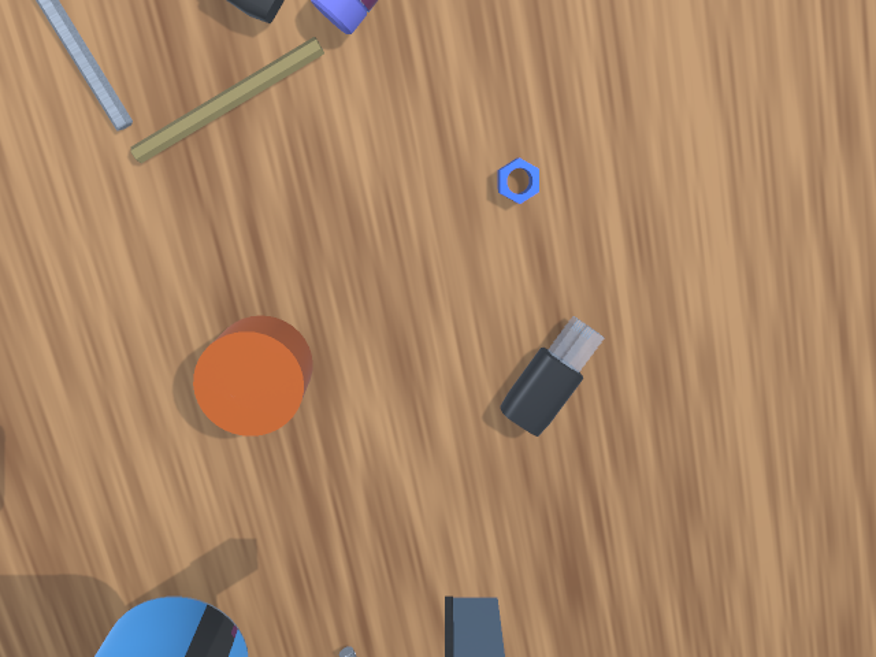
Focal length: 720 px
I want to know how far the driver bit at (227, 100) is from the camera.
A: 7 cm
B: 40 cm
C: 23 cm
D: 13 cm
C
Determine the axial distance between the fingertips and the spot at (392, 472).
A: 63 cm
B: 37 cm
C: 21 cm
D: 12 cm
D
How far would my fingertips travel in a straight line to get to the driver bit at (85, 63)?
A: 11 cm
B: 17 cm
B
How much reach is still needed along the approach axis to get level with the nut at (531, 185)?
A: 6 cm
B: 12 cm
B
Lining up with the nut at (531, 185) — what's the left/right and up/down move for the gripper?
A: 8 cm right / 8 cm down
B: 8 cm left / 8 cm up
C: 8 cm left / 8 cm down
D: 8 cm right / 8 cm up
D
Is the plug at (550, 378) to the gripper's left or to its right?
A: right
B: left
A
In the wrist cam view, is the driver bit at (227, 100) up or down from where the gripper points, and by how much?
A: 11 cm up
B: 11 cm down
A
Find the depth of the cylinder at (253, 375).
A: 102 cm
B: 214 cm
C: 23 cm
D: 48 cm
C
